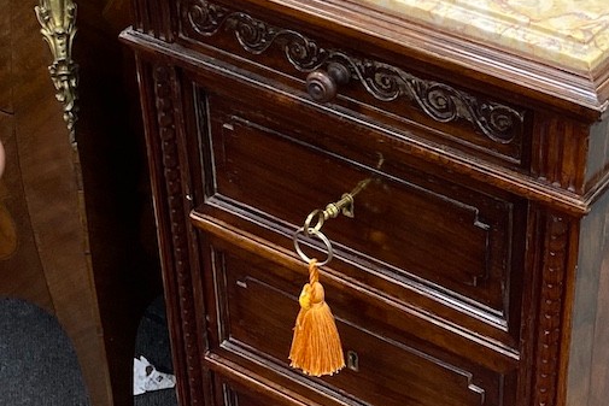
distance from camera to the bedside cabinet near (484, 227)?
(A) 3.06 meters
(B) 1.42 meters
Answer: (B) 1.42 meters
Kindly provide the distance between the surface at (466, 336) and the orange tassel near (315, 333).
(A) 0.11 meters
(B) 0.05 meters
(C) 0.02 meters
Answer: (A) 0.11 meters
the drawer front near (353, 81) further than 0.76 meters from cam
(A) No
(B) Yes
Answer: (B) Yes
